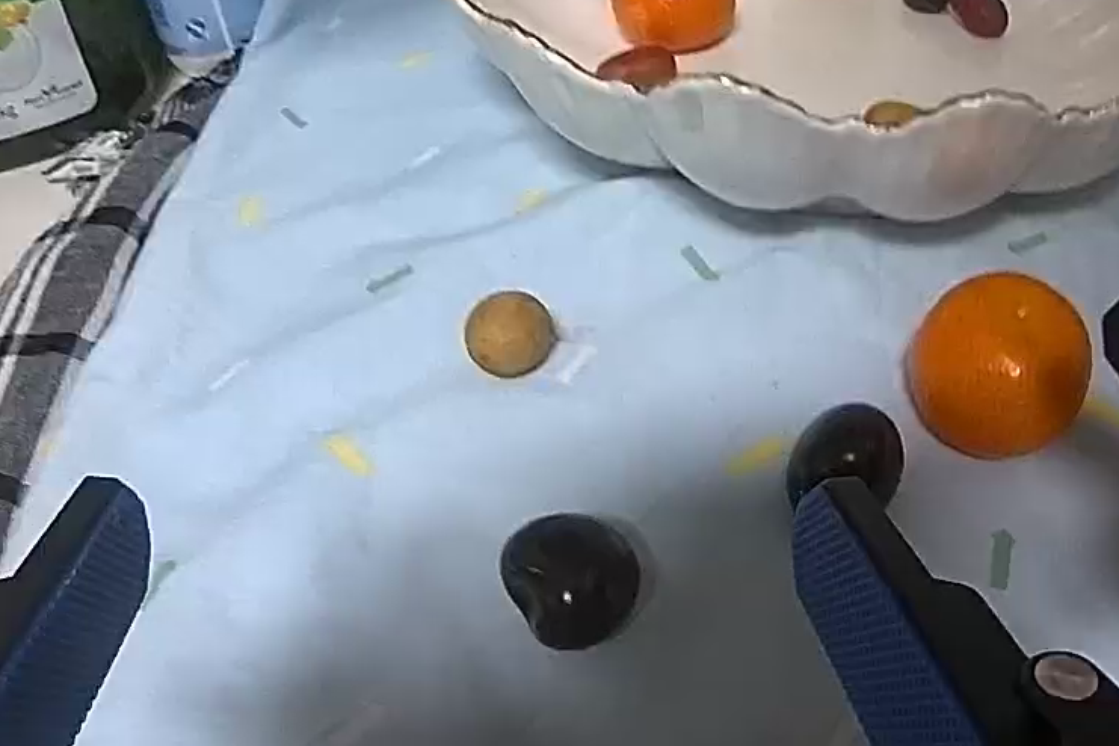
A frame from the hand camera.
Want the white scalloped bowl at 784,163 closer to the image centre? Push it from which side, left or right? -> right
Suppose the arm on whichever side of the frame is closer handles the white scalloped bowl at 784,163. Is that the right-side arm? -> yes
